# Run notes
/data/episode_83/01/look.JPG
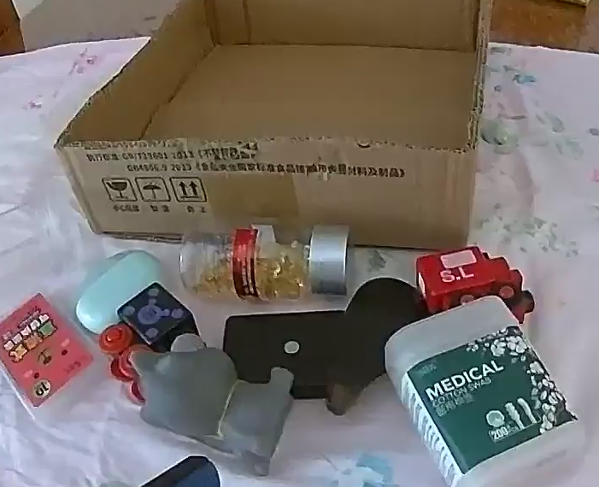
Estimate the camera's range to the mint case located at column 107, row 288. 35.7 centimeters
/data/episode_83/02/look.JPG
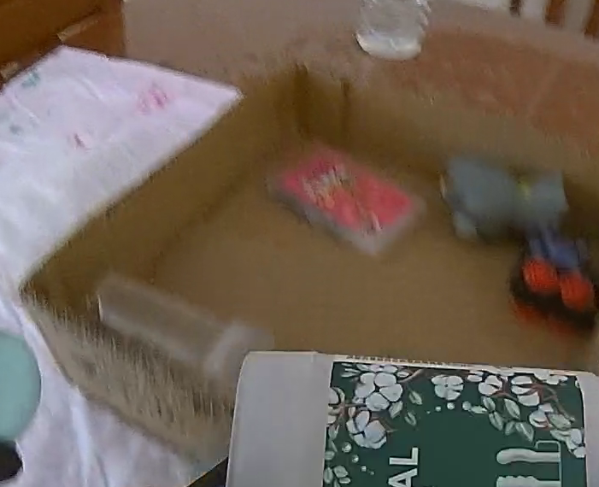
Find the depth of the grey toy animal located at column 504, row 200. 35.1 centimeters
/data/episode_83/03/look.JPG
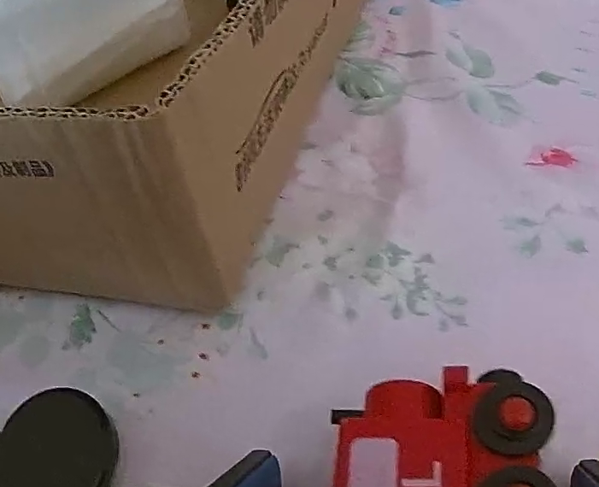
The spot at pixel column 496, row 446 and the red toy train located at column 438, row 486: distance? 1.5 centimeters
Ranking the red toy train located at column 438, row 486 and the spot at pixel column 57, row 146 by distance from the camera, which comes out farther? the spot at pixel column 57, row 146
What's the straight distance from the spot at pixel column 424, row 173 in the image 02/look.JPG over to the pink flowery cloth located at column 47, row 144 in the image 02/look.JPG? 30.1 centimeters
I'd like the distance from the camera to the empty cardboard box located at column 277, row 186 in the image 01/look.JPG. 35.7 centimeters
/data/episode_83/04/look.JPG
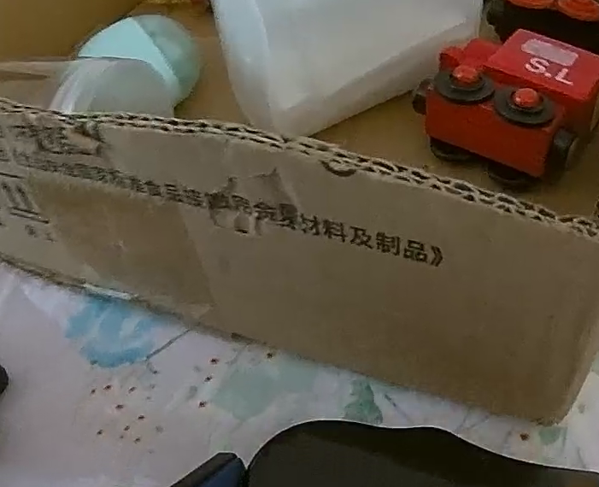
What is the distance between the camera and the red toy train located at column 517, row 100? 17.1 centimeters
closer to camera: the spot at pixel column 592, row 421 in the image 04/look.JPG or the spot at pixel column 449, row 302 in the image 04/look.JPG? the spot at pixel column 449, row 302 in the image 04/look.JPG
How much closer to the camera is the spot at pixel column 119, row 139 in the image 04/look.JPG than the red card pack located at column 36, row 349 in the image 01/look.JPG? 21.3 centimeters
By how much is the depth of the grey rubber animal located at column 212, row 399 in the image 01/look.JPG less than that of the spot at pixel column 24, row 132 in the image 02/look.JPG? 23.1 centimeters
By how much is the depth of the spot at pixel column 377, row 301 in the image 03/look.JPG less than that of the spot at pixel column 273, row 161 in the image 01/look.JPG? 15.5 centimeters
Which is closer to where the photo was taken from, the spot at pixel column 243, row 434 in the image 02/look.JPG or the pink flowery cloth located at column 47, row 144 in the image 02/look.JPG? the spot at pixel column 243, row 434 in the image 02/look.JPG
